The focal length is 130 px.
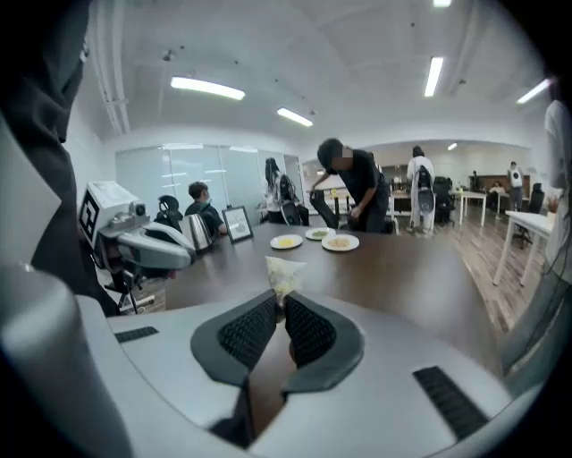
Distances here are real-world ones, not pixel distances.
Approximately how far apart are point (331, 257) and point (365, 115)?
4.919 metres

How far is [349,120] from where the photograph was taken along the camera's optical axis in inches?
135.21

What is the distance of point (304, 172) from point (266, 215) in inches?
110.90

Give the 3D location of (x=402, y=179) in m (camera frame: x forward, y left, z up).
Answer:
(3.606, -4.064, 1.559)

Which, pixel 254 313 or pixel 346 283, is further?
pixel 346 283

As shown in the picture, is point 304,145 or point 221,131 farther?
point 304,145

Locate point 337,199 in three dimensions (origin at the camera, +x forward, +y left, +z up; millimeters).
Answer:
(3923, -1641, 765)

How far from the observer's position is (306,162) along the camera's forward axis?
5028 mm

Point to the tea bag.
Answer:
[284, 275]

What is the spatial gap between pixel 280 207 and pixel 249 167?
2061mm

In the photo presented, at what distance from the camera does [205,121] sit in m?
2.459

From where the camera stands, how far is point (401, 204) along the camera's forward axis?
3.265 m

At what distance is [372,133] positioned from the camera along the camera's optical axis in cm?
322.0

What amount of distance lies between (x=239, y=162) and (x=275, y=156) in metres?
1.361

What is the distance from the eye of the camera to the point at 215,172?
2.858m

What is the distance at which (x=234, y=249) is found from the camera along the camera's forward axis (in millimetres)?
672

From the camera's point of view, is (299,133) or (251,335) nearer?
(251,335)

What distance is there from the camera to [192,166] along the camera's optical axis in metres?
2.476
